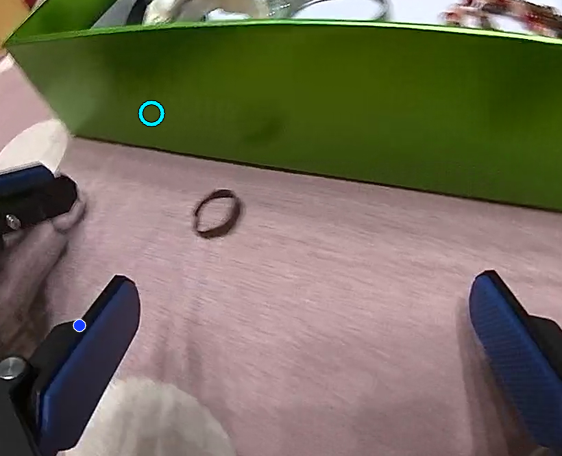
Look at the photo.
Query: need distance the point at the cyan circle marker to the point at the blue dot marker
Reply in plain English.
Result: The vector from the point at the cyan circle marker to the point at the blue dot marker has a length of 10.3 centimeters.
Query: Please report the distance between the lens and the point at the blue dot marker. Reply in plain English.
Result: The distance between the lens and the point at the blue dot marker is 9.1 centimeters.
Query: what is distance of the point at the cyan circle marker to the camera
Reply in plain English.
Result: Relative to the camera, the point at the cyan circle marker sits at a depth of 16.6 centimeters.
